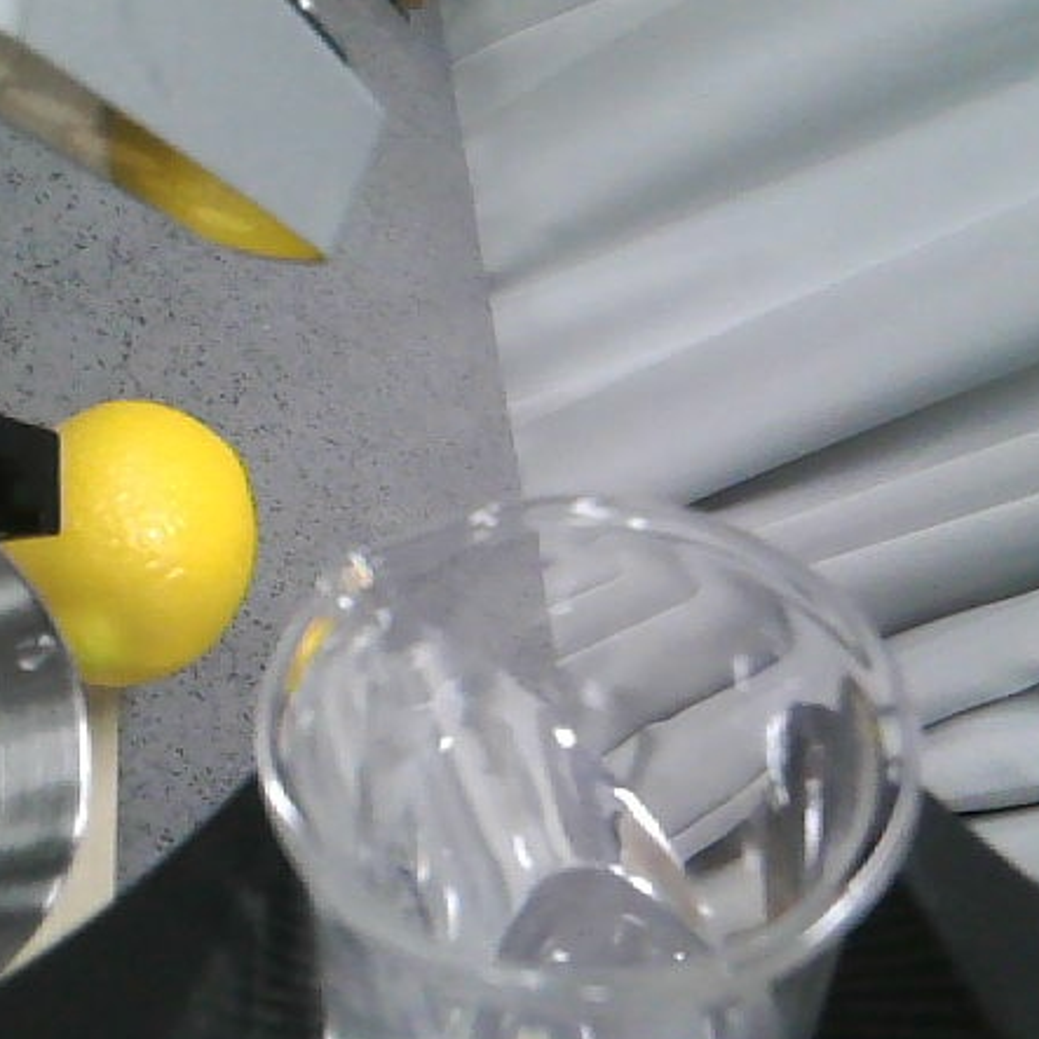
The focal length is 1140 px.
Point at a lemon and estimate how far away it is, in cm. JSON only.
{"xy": [141, 580], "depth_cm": 27.4}
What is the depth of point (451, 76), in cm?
80.6
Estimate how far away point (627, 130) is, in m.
0.724
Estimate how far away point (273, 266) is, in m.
0.523
